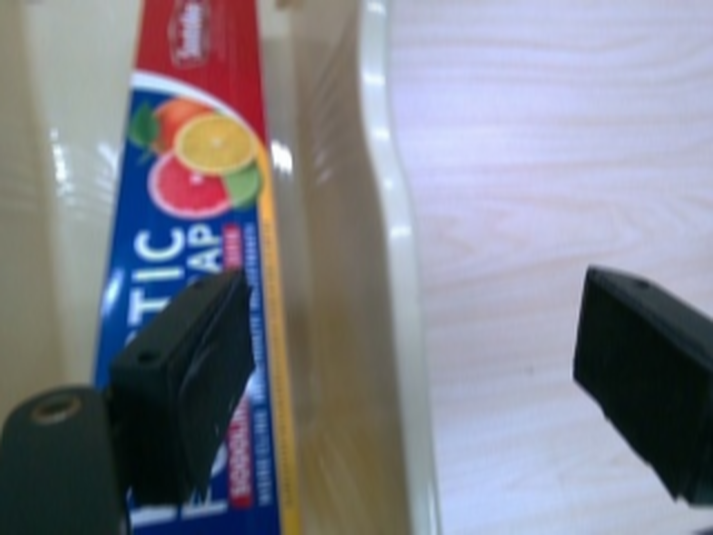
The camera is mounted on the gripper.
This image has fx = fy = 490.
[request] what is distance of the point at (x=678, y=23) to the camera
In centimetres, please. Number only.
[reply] 34.3
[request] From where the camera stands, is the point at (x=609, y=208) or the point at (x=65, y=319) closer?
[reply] point at (x=65, y=319)
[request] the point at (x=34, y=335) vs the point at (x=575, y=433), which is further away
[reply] point at (x=575, y=433)
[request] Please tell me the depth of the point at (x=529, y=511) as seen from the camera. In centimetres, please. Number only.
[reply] 33.6
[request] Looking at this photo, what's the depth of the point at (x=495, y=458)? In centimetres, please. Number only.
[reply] 32.8
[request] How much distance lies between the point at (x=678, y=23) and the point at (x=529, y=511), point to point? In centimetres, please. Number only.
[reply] 36.7
